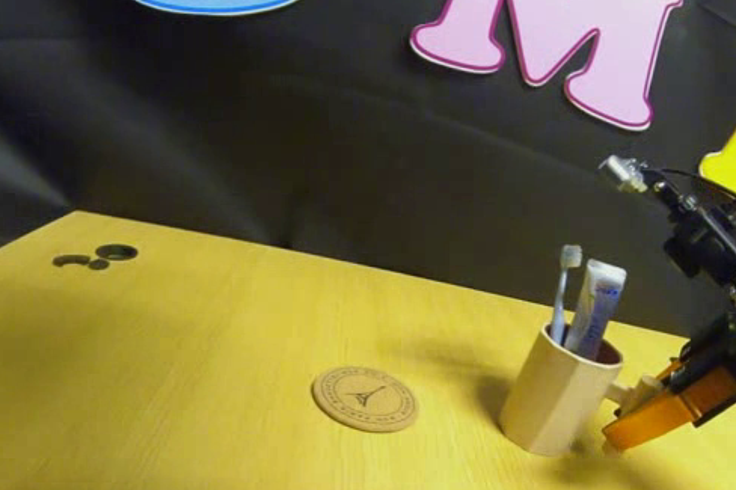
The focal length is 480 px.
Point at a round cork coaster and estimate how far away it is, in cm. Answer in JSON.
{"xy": [359, 394], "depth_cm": 41.2}
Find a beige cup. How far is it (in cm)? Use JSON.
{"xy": [566, 382], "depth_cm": 35.9}
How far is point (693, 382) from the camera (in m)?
0.28
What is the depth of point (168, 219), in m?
0.64
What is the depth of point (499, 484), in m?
0.34
